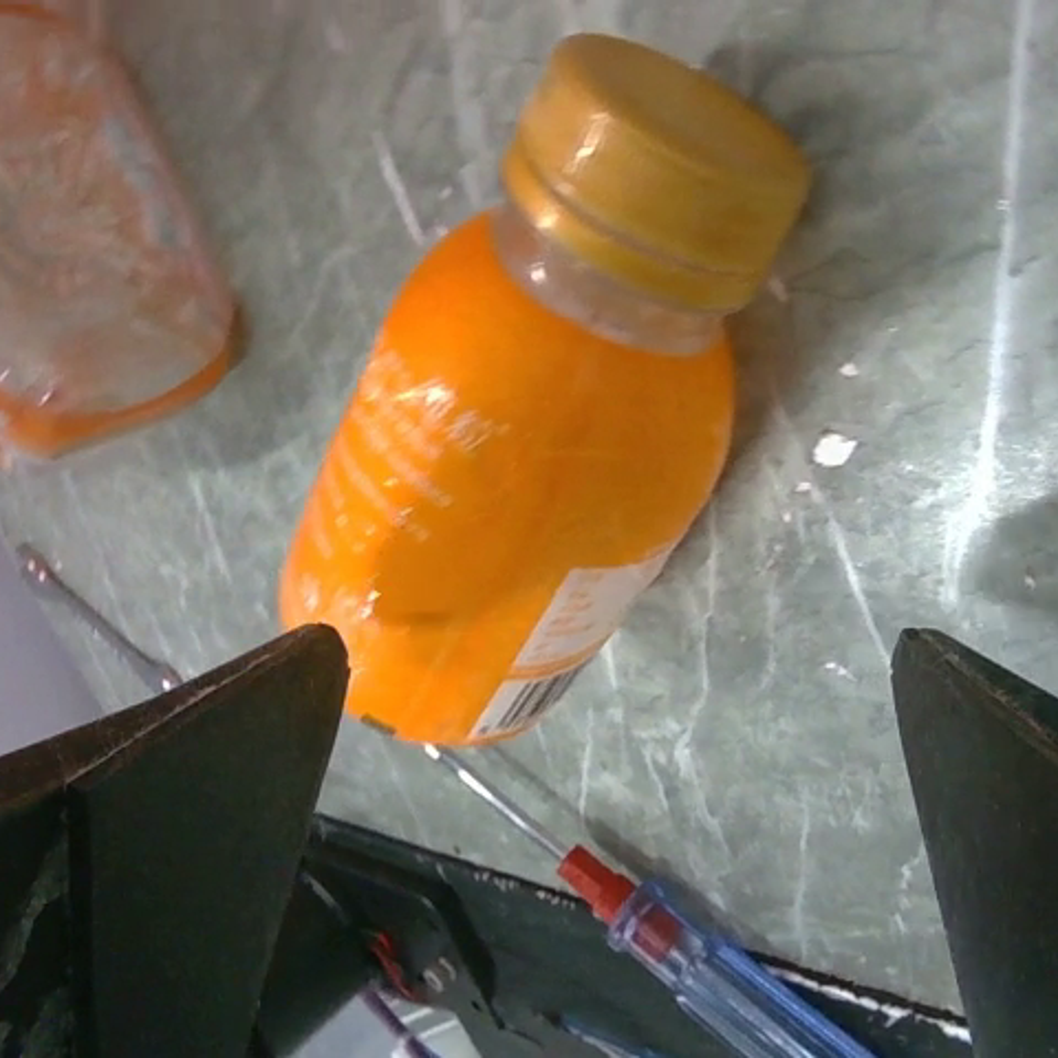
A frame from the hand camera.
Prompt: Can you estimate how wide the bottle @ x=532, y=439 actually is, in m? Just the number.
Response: 0.056

